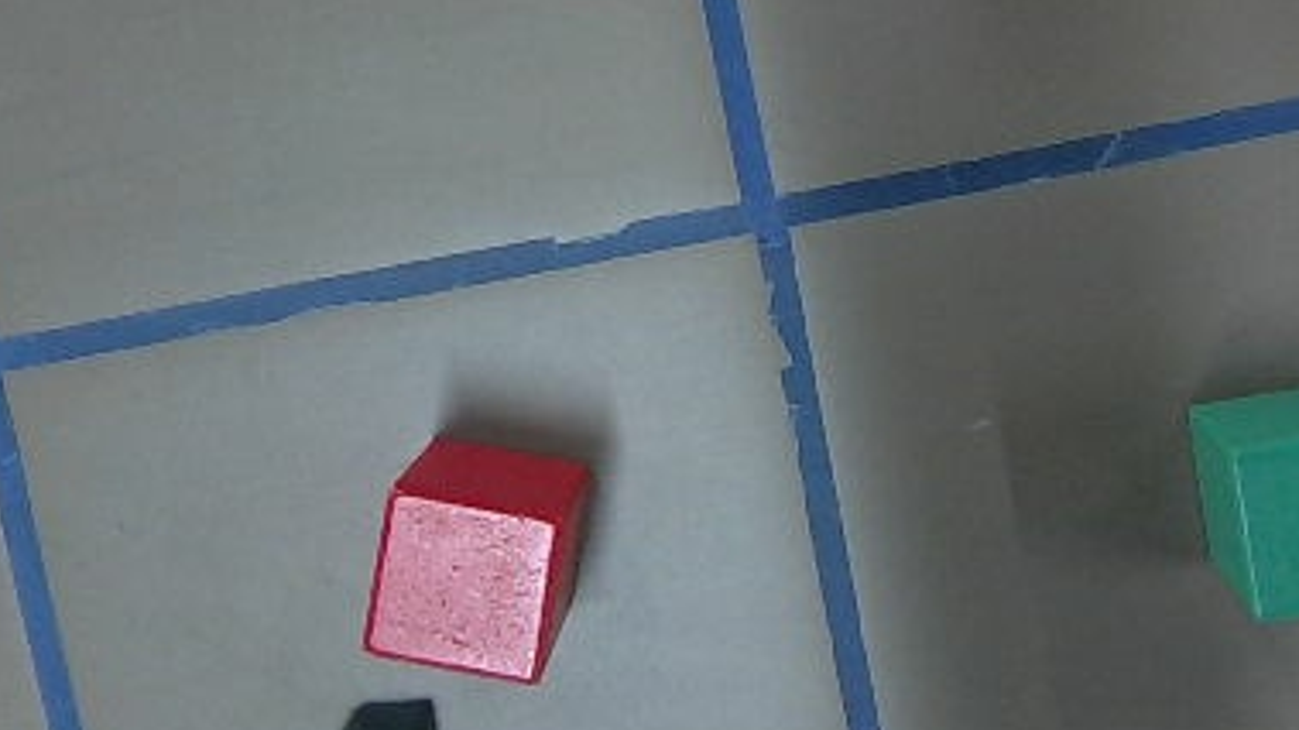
(1) Tell me the width of the red block @ (481,543) in the real world. Report lengths in meters. Tell me briefly.
Solution: Width-wise, the red block @ (481,543) comes in at 0.051 metres.
(2) The red block @ (481,543) — depth in meters? Use a full sentence.
Solution: The distance between the camera and the red block @ (481,543) comes out to 0.424 metres.
